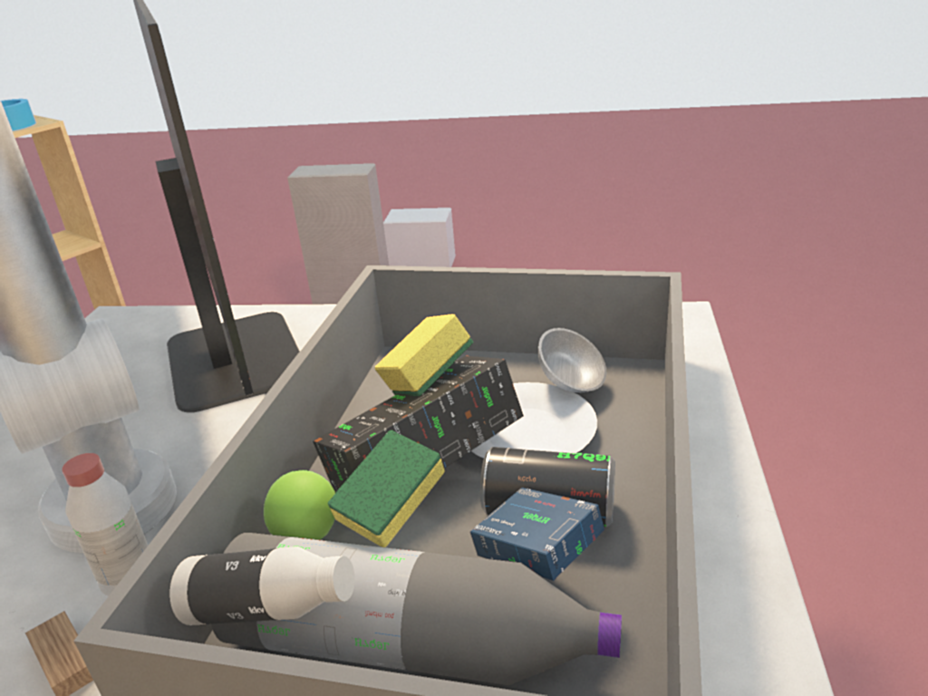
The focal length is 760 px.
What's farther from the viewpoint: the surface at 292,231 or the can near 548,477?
The surface at 292,231, I'd say.
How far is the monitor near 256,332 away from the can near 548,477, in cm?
The distance is about 57.2 cm.
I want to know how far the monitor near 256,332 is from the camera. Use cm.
Approximately 109.9 cm.
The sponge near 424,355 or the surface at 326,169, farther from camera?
The surface at 326,169 is deeper.
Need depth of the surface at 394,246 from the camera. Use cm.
About 283.2 cm from the camera.
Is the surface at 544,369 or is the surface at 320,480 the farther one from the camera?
It's the surface at 544,369.
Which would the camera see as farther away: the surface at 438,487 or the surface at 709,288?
The surface at 709,288 is further.
